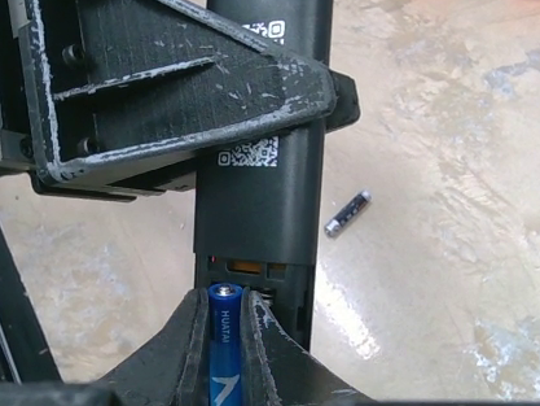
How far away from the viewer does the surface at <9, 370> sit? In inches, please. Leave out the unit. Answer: 15.3
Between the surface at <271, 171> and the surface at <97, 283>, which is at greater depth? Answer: surface at <97, 283>
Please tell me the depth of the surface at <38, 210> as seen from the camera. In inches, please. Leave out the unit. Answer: 18.1
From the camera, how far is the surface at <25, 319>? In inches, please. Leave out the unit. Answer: 16.1
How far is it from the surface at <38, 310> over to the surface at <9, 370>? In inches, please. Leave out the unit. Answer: 2.1
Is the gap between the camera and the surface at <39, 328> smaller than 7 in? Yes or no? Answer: no
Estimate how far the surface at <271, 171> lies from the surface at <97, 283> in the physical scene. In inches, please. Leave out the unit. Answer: 12.2
